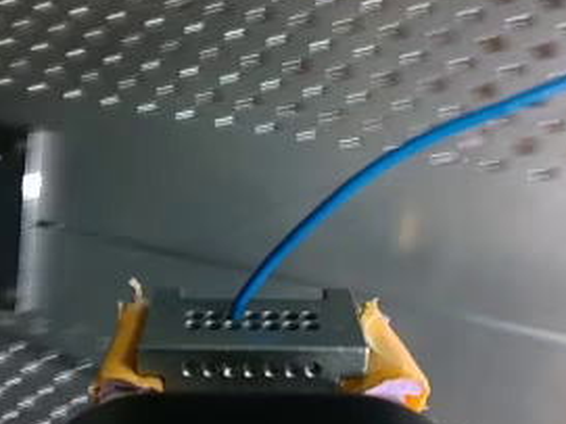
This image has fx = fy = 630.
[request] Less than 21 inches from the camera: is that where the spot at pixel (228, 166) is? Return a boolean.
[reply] true
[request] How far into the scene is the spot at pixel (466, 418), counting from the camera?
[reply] I'd estimate 29.0 centimeters.
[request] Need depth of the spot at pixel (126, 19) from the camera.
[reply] The depth is 30.3 centimeters.
